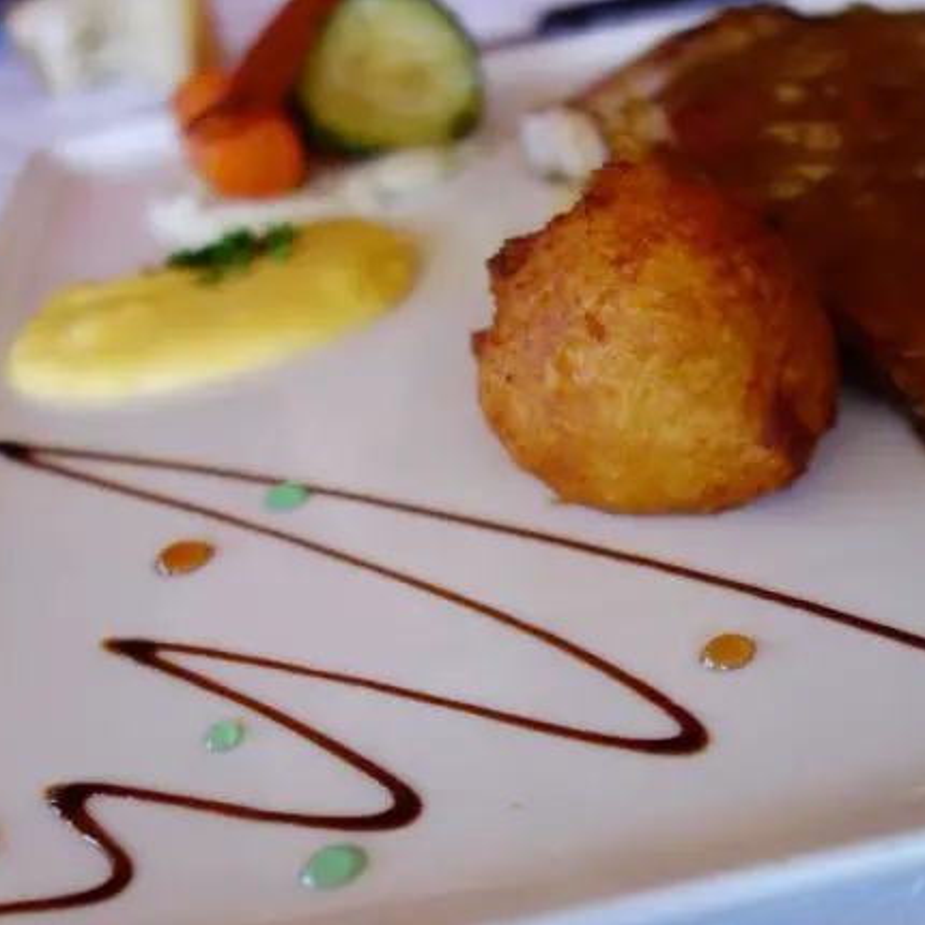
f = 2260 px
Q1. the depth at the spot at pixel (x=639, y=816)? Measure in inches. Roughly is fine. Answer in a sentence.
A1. The spot at pixel (x=639, y=816) sits 11 in from the camera.

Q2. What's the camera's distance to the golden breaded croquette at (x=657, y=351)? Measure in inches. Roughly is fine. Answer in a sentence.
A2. The depth of the golden breaded croquette at (x=657, y=351) is 13 in.

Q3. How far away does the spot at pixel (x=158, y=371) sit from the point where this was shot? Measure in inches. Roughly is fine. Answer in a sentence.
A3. In this image, the depth of the spot at pixel (x=158, y=371) is roughly 15 in.

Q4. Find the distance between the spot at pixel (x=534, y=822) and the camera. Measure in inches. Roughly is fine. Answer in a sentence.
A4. The distance between the camera and the spot at pixel (x=534, y=822) comes out to 11 in.

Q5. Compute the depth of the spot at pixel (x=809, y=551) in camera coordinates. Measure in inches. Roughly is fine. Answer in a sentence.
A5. The range from the camera to the spot at pixel (x=809, y=551) is 12 in.

